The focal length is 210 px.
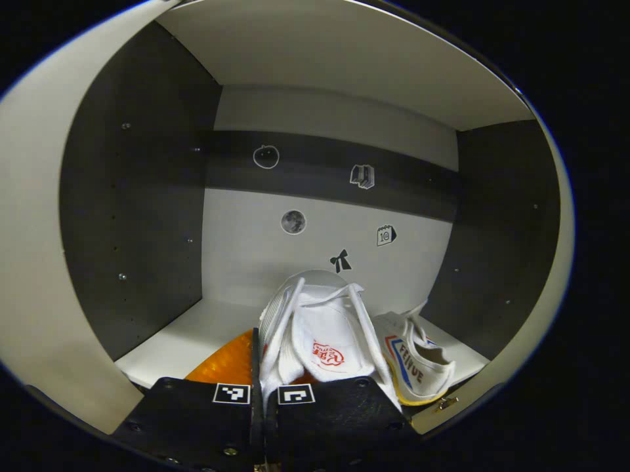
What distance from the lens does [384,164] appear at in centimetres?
31.3

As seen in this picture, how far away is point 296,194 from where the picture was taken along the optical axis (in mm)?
316

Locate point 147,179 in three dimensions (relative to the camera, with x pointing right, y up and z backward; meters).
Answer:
(-0.155, 0.064, -0.145)

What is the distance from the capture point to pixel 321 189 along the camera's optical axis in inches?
12.48

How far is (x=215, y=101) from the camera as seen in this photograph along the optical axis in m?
0.24

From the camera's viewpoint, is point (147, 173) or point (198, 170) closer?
point (147, 173)

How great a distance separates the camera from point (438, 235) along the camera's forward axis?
0.36m

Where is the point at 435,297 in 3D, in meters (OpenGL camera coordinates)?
(0.260, -0.140, -0.372)

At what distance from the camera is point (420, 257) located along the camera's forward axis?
369 millimetres

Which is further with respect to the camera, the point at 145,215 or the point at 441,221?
the point at 441,221

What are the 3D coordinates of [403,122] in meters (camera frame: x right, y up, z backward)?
(0.166, 0.219, -0.293)

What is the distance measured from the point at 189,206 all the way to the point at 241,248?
122 millimetres

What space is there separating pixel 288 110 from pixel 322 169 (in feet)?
0.40

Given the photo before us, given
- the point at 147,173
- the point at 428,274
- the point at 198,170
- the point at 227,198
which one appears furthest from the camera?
the point at 428,274

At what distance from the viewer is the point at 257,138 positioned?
0.931ft

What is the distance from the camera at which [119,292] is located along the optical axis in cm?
11.6

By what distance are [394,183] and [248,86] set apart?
306 mm

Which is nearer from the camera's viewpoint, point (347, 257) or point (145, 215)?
point (145, 215)

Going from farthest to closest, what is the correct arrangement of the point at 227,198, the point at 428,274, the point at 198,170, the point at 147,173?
1. the point at 428,274
2. the point at 227,198
3. the point at 198,170
4. the point at 147,173

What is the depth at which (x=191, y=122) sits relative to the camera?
0.20 metres

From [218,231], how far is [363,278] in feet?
0.90

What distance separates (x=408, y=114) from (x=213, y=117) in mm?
334

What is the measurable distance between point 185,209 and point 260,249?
144 millimetres
